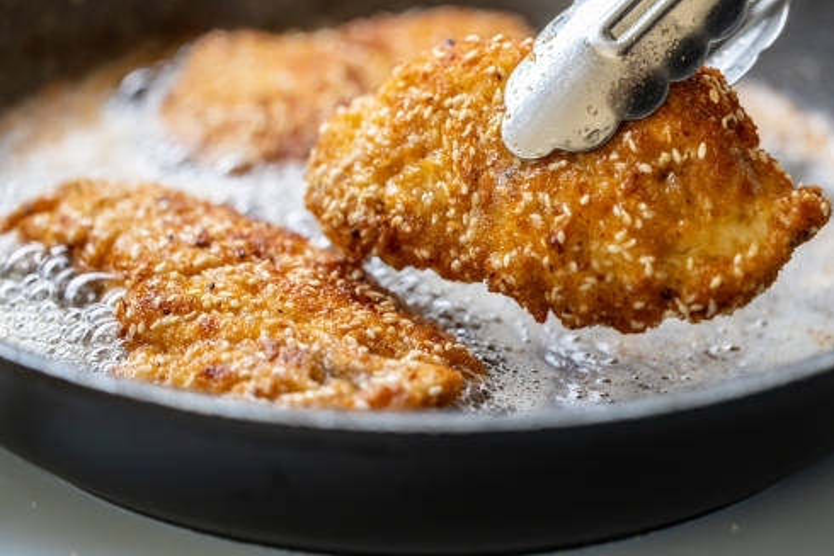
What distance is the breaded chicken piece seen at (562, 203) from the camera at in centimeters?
46.6 cm
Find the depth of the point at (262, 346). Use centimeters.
47.0 cm
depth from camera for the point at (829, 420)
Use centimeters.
45.4 cm
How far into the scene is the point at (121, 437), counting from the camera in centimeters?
43.5 cm
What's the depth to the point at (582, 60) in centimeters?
46.7 cm
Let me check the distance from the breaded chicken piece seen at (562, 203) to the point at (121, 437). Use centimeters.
11.7 cm
